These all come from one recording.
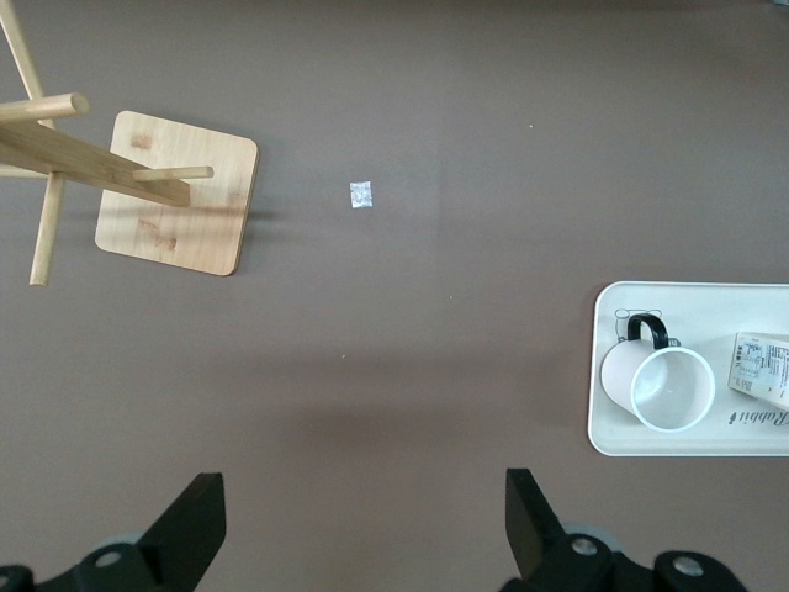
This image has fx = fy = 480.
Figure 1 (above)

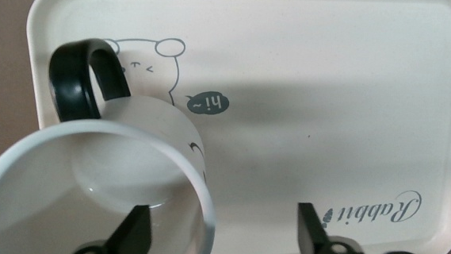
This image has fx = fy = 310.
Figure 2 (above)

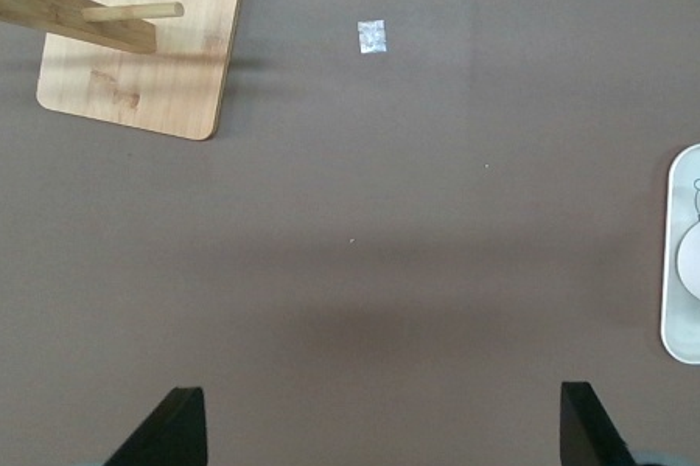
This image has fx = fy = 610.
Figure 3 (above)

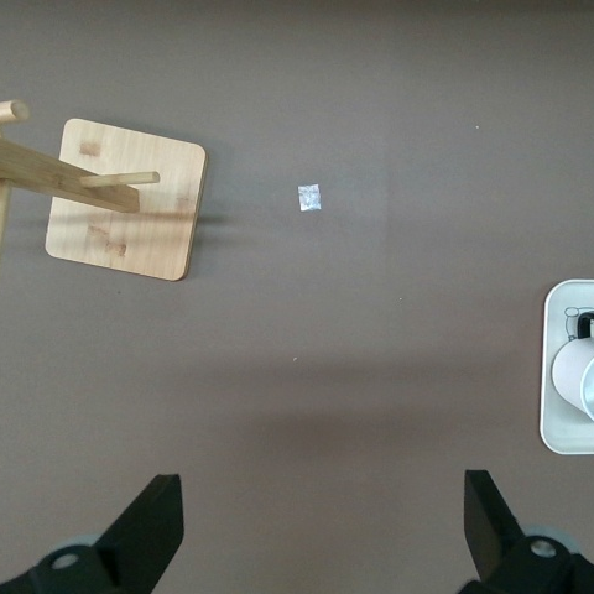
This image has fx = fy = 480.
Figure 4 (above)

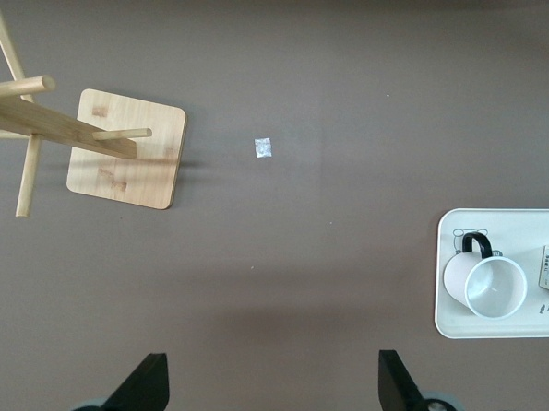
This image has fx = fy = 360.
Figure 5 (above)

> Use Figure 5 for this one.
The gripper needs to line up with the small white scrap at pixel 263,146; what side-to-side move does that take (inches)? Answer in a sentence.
Laterally, the small white scrap at pixel 263,146 lies away from the gripper tips by 1.8 inches left.
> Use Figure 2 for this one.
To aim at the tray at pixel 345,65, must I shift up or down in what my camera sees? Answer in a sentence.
Per the wrist feed, pointing the jaws at the tray at pixel 345,65 needs a move up.
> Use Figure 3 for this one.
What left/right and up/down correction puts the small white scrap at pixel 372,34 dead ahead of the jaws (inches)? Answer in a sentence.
Lining up the fingers on the small white scrap at pixel 372,34 means moving them 1.6 inches left and 6.1 inches up.
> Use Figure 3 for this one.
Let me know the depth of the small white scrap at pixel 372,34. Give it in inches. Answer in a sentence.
Measured from the camera, the small white scrap at pixel 372,34 is 22.2 inches away.
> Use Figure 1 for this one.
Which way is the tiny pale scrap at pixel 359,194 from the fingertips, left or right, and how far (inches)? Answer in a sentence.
Compared with the fingertips, the tiny pale scrap at pixel 359,194 sits off to the side by 1.4 inches left.
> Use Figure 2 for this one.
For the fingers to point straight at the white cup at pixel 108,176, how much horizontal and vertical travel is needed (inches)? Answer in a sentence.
Aiming the tool tip at the white cup at pixel 108,176 without moving forward requires 3.2 inches left and 0.2 inches up.
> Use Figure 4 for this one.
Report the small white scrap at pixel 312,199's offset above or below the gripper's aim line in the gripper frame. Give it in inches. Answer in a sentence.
In the tool frame, the up-or-down offset from the tool line to the small white scrap at pixel 312,199 is 5.8 inches up.
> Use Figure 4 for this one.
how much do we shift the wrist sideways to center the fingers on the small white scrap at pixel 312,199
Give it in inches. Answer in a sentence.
Lining my fingers up with the small white scrap at pixel 312,199 takes a sideways move of 1.7 inches left.
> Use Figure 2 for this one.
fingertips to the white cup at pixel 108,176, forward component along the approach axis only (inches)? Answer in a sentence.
Counting only the direction the gripper points, the white cup at pixel 108,176 is ahead of the jaw tips by 1.7 inches.
